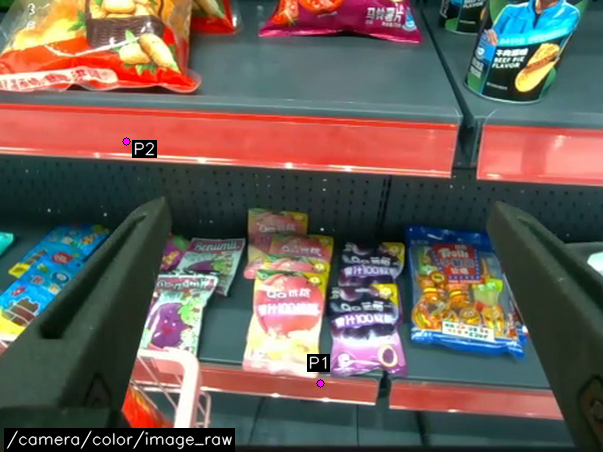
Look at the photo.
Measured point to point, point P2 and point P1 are 42.8 cm apart.
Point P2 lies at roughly 32.7 cm from the camera.
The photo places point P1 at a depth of 58.6 cm.
